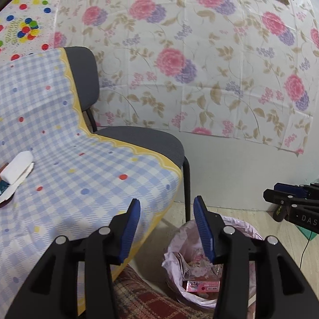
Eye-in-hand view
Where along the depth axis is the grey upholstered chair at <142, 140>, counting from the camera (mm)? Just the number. 381
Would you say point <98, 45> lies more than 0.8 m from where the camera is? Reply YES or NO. NO
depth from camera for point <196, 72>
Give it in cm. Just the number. 46.2
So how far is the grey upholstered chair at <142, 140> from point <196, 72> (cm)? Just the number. 32.1
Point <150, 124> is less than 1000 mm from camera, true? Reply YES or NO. YES
